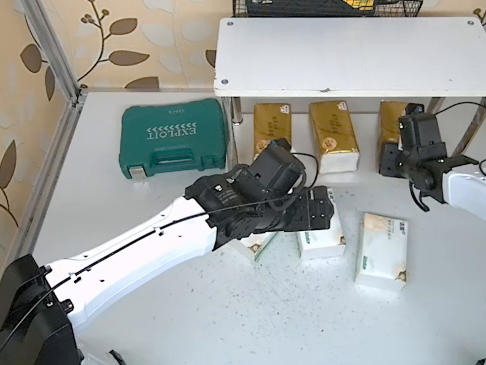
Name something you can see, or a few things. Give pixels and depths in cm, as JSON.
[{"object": "green plastic tool case", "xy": [158, 138], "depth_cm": 106.6}]
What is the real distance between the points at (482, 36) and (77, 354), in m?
0.81
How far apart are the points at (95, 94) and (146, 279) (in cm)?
86.6
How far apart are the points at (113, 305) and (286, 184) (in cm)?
25.5
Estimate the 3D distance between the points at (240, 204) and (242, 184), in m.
0.06
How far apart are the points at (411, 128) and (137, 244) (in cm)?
50.1
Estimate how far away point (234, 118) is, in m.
1.07
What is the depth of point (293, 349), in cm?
82.4
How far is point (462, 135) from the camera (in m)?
0.89
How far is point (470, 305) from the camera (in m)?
0.84
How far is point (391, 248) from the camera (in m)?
0.89
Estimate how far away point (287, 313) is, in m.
0.86
